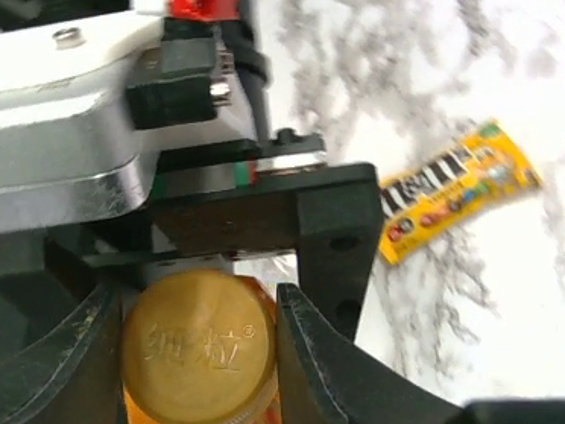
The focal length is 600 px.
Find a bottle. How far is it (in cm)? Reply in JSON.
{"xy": [199, 330], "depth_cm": 14.1}
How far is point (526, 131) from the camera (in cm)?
45.0
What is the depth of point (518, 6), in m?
0.492
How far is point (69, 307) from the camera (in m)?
0.171
